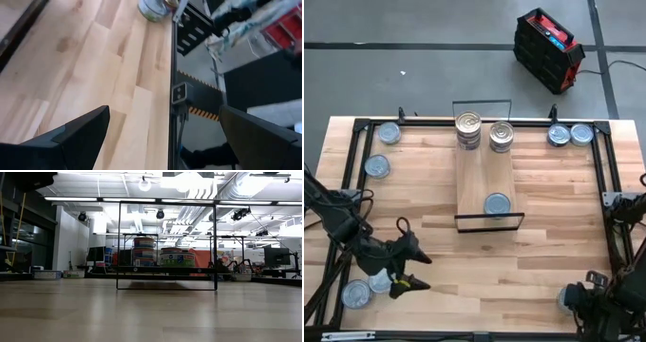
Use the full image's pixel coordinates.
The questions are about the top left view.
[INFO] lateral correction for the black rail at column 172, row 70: right
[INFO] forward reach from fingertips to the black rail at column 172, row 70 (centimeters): 31.4
